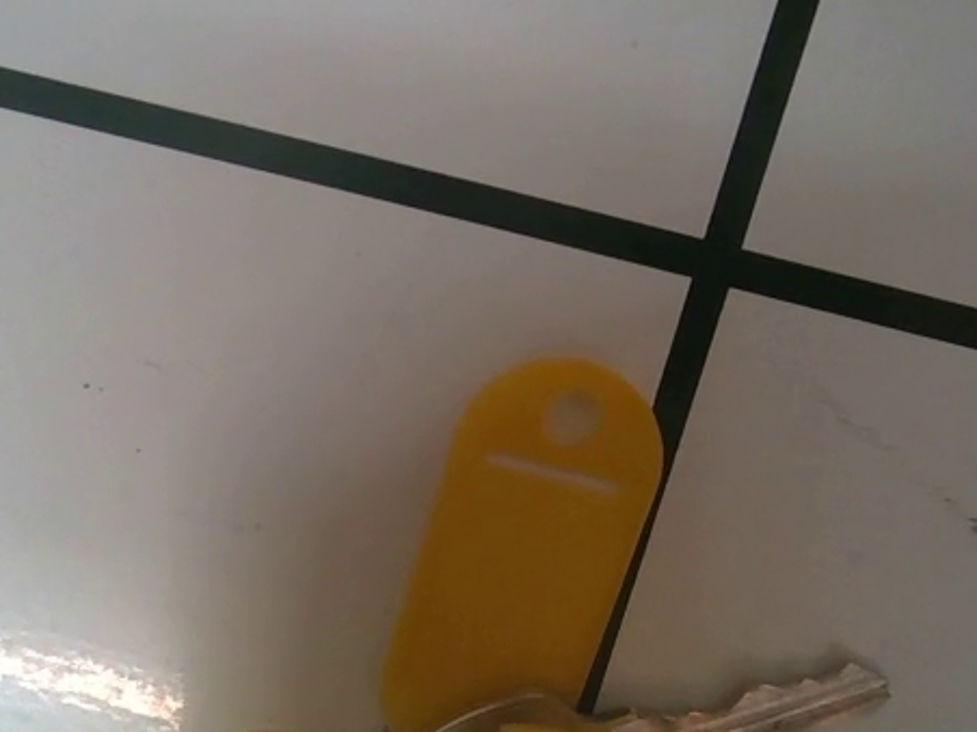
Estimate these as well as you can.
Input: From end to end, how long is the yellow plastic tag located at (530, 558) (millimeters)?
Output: 40
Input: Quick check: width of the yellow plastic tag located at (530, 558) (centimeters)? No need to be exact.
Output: 2
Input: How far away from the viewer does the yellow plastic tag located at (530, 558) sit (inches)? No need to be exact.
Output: 4
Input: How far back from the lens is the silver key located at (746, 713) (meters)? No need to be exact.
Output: 0.09
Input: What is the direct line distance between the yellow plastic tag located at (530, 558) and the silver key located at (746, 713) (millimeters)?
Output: 30
